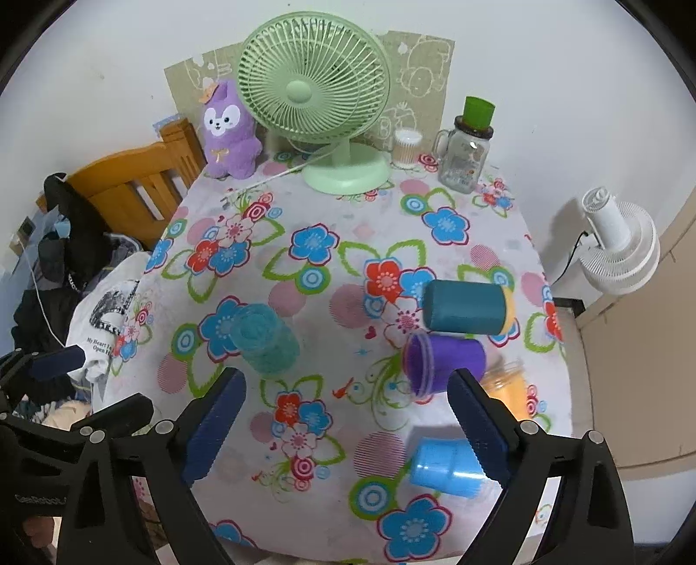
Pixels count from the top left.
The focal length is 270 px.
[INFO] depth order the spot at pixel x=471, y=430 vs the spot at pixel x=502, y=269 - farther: the spot at pixel x=502, y=269
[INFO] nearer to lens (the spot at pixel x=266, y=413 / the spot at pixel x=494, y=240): the spot at pixel x=266, y=413
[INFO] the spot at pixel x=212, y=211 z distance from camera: 18 inches
